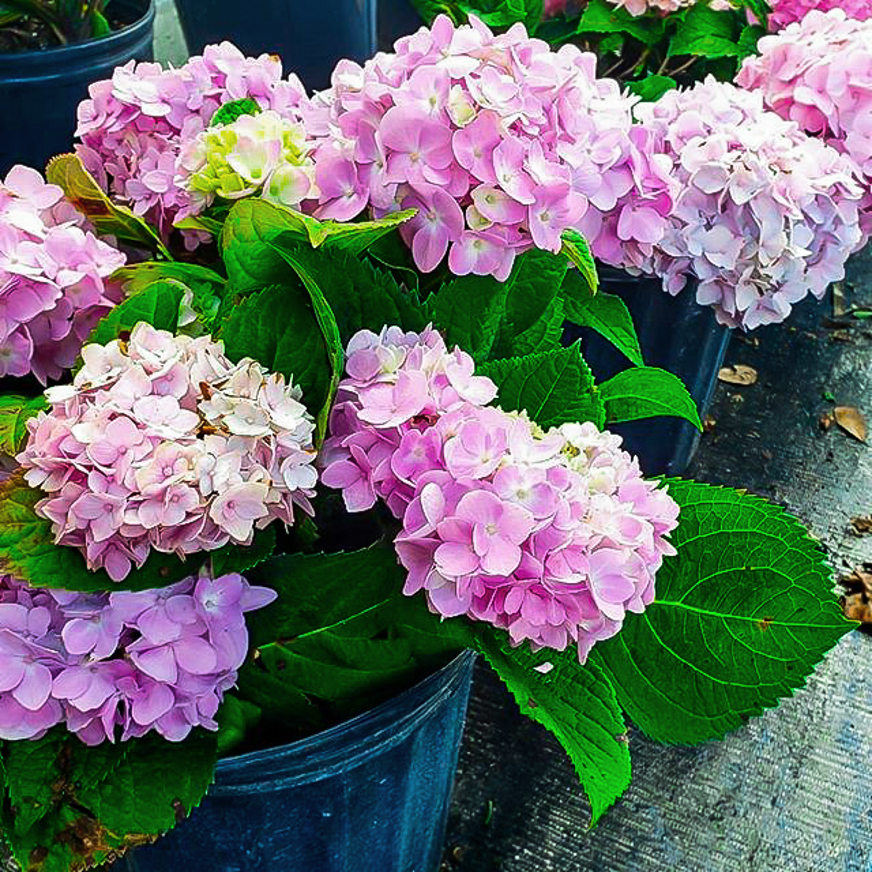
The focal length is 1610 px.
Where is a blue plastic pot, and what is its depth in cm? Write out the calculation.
Location: (333, 793)
Edge pixels: (115, 869), (458, 741)
Apparent size = sqrt((458 - 115)^2 + (869 - 741)^2) = 366 px
Actual size: about 17.3 cm
Depth = focal length * actual size / apparent size = 1610 * 17.3 / 366 = 76.1 cm
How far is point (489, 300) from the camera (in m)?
0.718
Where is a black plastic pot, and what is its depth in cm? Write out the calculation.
Location: (668, 350)
Edge pixels: (646, 277), (676, 473)
Apparent size = sqrt((676 - 646)^2 + (473 - 277)^2) = 198 px
Actual size: about 14.3 cm
Depth = focal length * actual size / apparent size = 1610 * 14.3 / 198 = 116.3 cm
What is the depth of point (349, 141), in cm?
69.9
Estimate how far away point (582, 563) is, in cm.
61.0
